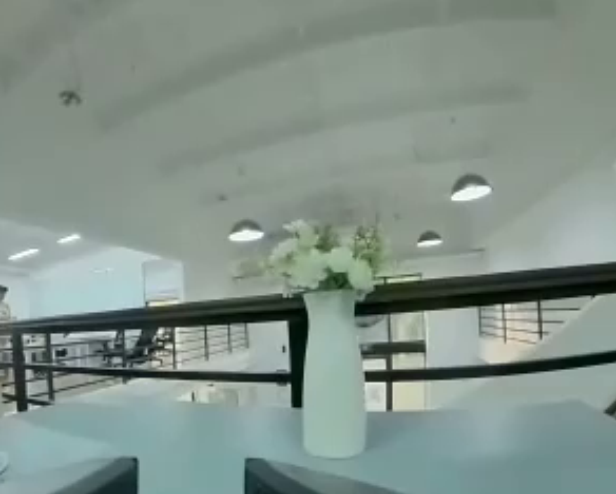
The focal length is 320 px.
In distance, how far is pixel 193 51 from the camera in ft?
9.78

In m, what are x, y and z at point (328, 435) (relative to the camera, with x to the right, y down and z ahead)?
(0.042, 0.263, 0.416)

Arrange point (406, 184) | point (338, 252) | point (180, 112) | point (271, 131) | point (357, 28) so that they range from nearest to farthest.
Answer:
point (338, 252)
point (357, 28)
point (180, 112)
point (271, 131)
point (406, 184)

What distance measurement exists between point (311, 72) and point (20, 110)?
3.26 meters

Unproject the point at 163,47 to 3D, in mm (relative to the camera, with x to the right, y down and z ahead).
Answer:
(-1291, -2080, 2784)

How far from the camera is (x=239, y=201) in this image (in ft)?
20.18

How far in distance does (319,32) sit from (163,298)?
200.01 inches

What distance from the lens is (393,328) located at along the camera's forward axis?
8.19 meters

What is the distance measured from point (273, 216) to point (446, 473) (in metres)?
6.50

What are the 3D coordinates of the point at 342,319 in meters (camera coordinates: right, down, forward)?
(0.052, 0.101, 0.458)

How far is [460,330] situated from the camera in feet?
24.34

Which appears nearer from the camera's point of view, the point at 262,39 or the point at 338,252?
the point at 338,252

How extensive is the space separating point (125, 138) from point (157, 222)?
5.194ft

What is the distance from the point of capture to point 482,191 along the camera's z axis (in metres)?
4.12

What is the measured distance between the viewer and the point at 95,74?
8.894 ft

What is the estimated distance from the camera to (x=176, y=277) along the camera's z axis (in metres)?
5.85

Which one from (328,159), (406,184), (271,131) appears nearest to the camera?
(271,131)

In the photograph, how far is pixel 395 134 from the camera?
489.6 centimetres

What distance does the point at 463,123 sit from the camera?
475.1 cm

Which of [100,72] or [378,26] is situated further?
[378,26]

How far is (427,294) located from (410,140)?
15.635ft

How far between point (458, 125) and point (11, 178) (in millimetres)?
5847

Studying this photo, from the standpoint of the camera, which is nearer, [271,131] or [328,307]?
[328,307]
